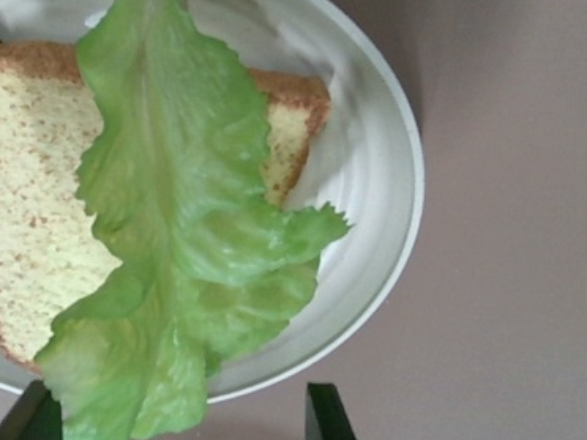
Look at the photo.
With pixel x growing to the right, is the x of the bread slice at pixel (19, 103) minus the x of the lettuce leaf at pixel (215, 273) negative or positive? negative
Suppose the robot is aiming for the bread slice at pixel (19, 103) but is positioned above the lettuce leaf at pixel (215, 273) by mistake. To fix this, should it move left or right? left
